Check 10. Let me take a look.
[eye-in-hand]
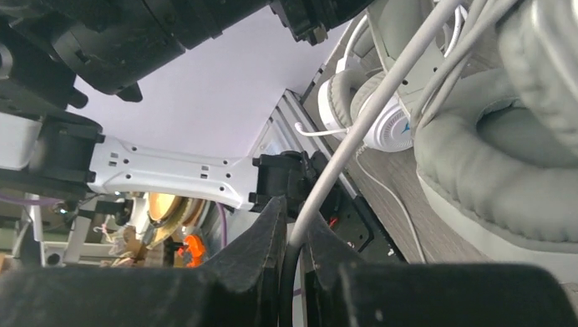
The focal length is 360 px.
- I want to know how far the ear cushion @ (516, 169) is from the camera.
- I'd say 136 millimetres.
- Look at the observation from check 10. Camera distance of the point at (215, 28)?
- 188 millimetres from the camera.
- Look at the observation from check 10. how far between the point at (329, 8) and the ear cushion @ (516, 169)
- I'd say 121 millimetres.
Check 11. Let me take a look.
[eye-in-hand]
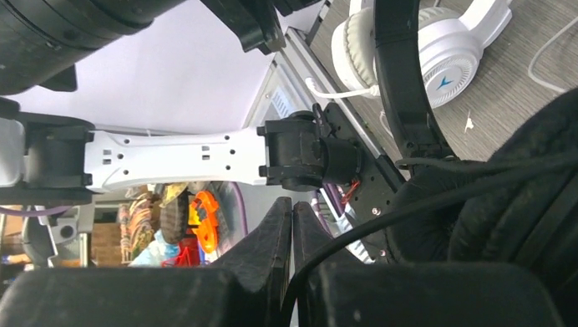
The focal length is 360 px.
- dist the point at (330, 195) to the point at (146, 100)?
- Approximately 390 millimetres.
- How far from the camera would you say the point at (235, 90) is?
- I'd say 745 millimetres.
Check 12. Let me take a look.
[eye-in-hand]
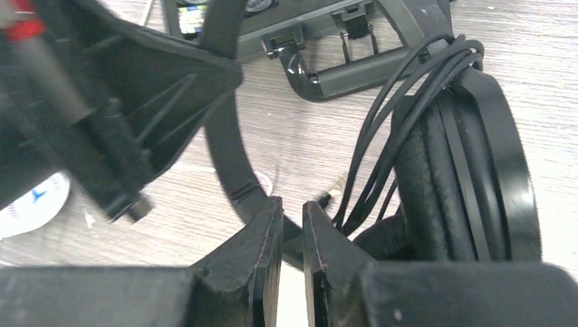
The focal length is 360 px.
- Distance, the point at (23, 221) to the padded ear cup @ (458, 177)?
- Roughly 414 millimetres.
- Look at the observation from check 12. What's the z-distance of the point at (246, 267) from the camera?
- That's 80 millimetres.
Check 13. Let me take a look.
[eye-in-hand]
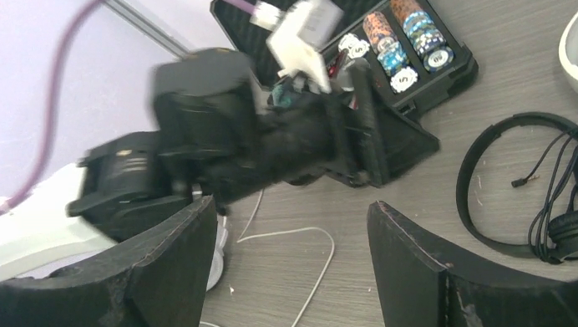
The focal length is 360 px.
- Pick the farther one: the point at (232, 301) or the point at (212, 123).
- I think the point at (232, 301).
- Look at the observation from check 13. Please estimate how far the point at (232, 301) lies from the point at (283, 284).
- About 114 millimetres apart.
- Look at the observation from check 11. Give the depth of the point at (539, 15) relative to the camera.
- Close to 316 millimetres.
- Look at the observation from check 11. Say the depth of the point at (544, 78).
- Looks like 311 millimetres.
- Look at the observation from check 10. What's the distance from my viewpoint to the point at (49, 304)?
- The camera is 33 millimetres from the point at (49, 304).
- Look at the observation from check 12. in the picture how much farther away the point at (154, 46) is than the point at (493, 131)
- Depth difference is 44 millimetres.
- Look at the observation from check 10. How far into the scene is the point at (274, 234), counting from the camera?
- 103 millimetres or so.
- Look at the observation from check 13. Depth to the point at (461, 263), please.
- Around 80 millimetres.
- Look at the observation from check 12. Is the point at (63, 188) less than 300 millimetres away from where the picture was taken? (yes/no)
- No.
